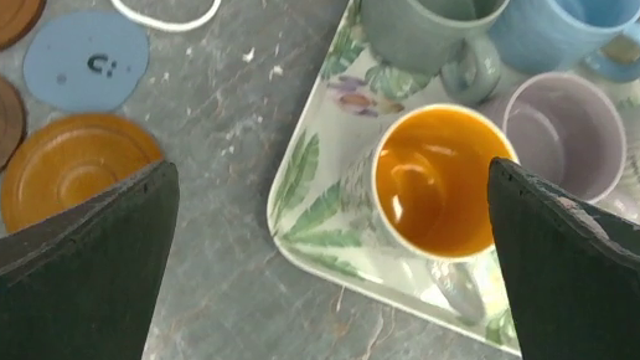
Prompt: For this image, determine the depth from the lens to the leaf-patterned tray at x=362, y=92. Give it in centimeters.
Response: 43

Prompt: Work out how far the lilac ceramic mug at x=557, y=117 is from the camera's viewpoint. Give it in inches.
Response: 16

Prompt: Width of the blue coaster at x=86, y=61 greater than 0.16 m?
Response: no

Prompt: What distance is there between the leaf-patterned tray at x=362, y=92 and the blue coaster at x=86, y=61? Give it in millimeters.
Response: 211

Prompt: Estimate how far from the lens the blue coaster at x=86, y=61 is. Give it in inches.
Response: 16

